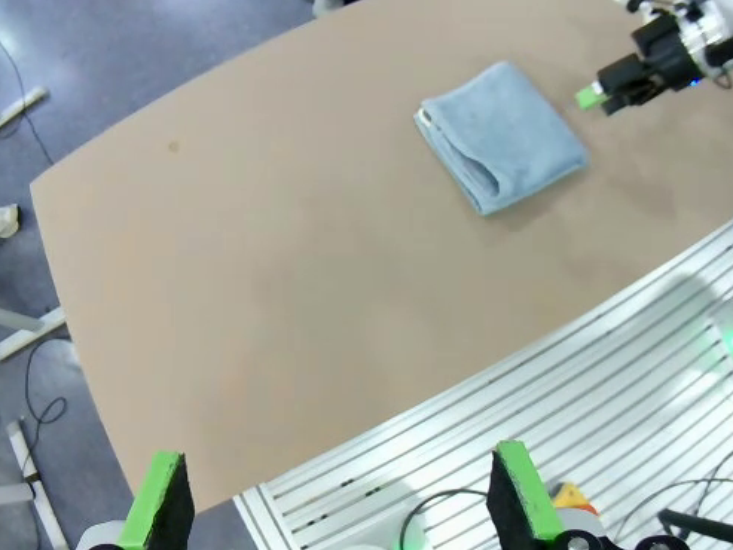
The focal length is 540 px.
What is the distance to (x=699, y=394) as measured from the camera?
75.8 centimetres

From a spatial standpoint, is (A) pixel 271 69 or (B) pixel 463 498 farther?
(A) pixel 271 69

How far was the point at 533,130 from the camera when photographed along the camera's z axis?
0.737 m

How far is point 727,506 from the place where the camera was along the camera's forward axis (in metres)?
0.705

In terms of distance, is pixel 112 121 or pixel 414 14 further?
pixel 112 121

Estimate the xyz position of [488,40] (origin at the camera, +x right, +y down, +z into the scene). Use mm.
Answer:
(193, -369, 782)

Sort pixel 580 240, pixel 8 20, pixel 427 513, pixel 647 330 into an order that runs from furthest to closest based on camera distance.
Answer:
pixel 8 20
pixel 647 330
pixel 427 513
pixel 580 240

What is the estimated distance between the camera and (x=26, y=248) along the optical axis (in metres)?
1.726

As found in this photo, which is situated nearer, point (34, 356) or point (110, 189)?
point (110, 189)

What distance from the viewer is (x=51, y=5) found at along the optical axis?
2058 millimetres

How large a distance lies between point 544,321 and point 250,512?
0.515m

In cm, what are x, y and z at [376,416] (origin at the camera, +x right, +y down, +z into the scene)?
(1.4, 17.5, 65.2)

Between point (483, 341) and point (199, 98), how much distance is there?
1.826ft

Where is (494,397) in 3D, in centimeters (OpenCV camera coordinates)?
(19.3, 18.2, 78.0)

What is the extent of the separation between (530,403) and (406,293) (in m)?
0.273

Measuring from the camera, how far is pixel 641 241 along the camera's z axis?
68.7cm

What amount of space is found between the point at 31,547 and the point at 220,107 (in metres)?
1.656

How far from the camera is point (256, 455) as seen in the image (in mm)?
647

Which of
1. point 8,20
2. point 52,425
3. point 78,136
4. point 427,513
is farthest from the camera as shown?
point 8,20

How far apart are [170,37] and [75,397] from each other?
1.406 metres

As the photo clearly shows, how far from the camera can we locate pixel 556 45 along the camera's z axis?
775 mm

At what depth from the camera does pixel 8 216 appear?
168.7cm

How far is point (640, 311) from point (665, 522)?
0.336m
